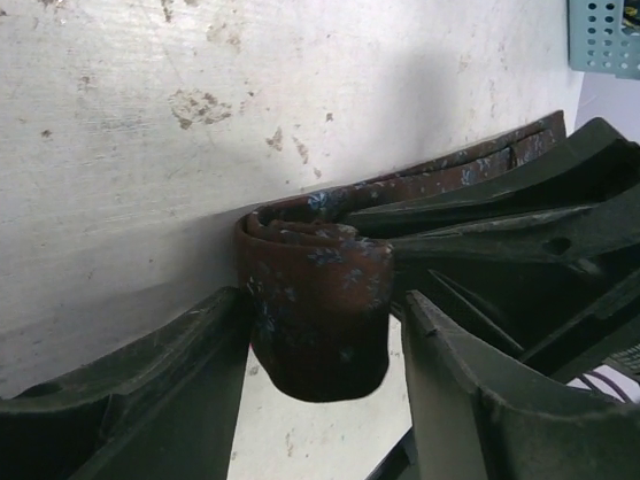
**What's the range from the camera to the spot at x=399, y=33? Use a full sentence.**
The z-distance from the camera to the spot at x=399, y=33 is 22.9 cm.

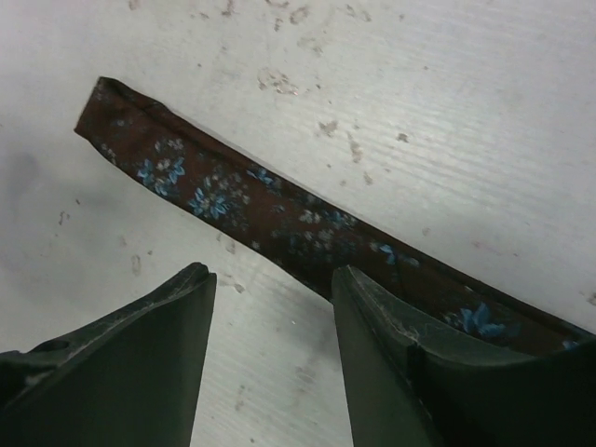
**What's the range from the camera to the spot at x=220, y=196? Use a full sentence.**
The z-distance from the camera to the spot at x=220, y=196 is 18.4 cm.

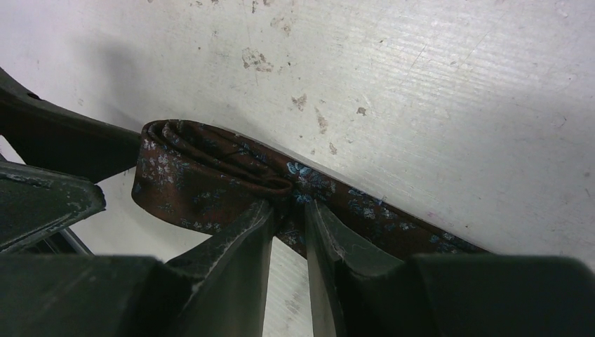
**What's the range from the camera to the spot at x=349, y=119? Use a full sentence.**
The z-distance from the camera to the spot at x=349, y=119 is 14.1 cm.

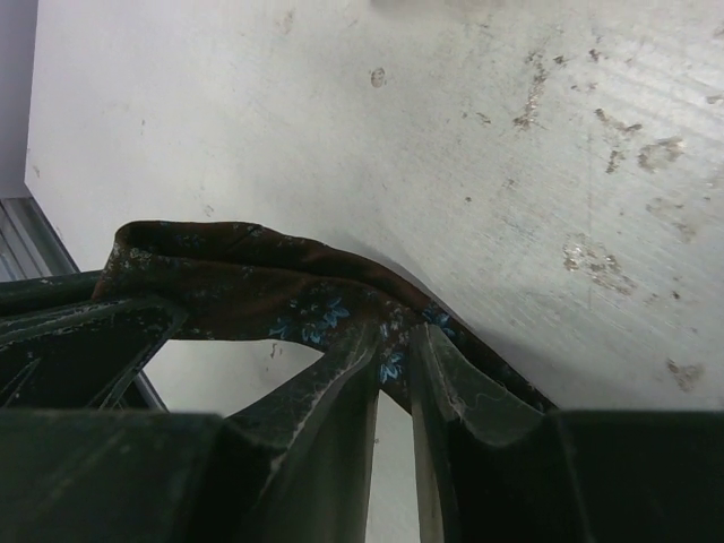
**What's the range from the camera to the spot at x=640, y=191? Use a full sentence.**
The z-distance from the camera to the spot at x=640, y=191 is 12.1 cm.

